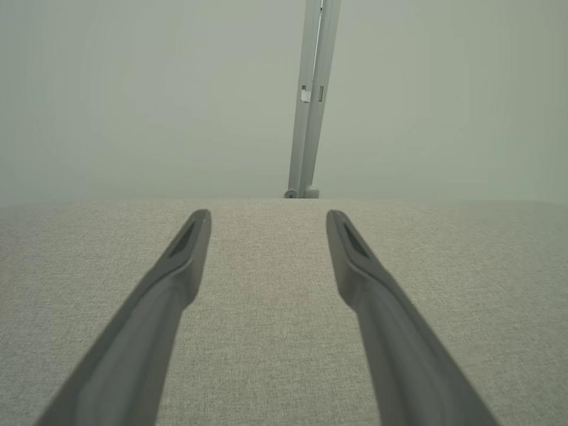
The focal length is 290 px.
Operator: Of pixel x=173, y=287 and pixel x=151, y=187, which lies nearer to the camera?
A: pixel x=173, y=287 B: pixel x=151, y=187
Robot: A
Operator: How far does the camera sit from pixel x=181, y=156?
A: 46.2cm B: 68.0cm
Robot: B
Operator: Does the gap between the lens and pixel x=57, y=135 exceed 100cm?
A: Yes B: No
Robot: B
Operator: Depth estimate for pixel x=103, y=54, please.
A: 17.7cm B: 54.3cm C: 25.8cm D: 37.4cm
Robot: B
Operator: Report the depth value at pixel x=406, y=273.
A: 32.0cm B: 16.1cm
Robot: A
